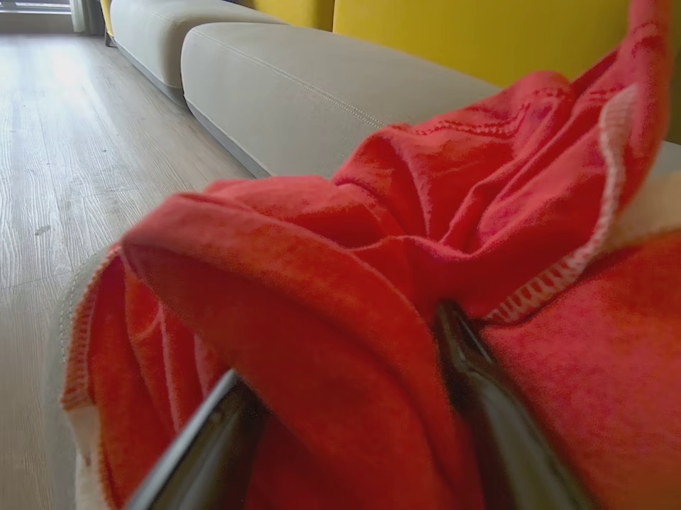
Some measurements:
| viewer distance to the spot at pixel (x=10, y=267) | 2 ft |
| additional distance the spot at pixel (x=96, y=64) beyond the spot at pixel (x=577, y=58) | 4 ft |
| the spot at pixel (x=64, y=18) ↔ the spot at pixel (x=577, y=58) distance | 11 ft |
